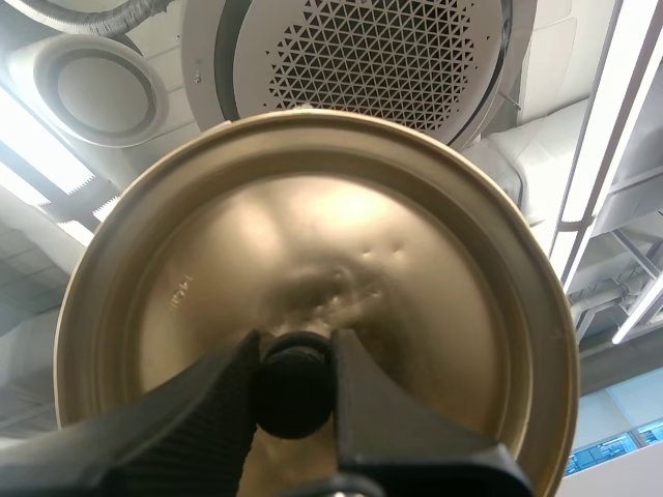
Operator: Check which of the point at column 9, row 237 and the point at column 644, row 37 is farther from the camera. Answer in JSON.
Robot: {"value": "point at column 9, row 237"}
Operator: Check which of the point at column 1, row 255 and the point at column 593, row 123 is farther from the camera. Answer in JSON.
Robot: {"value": "point at column 1, row 255"}
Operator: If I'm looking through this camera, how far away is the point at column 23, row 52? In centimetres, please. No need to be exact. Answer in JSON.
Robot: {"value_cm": 100}
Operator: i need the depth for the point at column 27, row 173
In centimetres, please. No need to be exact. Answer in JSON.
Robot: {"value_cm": 110}
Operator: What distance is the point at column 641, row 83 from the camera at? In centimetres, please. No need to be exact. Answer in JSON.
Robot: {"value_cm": 113}
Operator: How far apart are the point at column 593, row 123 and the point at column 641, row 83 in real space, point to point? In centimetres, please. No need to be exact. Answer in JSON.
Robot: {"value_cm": 15}
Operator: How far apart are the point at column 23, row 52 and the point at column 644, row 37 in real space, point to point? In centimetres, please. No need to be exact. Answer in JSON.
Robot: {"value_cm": 157}
